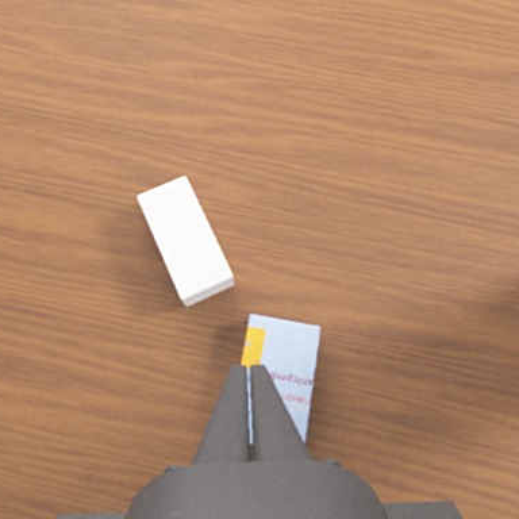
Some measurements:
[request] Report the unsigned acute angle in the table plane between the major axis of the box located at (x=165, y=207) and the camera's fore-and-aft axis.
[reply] 31°.
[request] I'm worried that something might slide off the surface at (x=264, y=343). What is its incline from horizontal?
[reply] 0°.
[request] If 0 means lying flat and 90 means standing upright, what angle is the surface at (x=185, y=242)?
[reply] 0°.
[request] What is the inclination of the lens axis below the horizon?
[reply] 73°.
